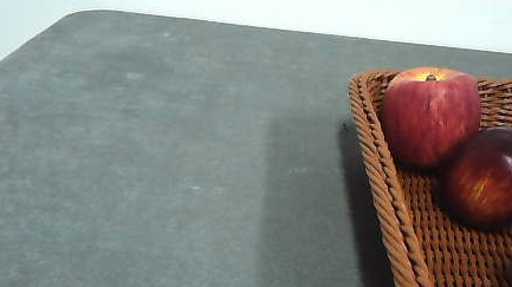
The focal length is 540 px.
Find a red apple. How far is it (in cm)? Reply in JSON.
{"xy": [431, 103], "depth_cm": 36.2}
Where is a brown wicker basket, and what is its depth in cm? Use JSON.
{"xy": [446, 262], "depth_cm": 31.8}
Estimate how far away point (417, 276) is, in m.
0.223
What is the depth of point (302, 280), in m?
0.308
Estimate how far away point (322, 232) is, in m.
0.348
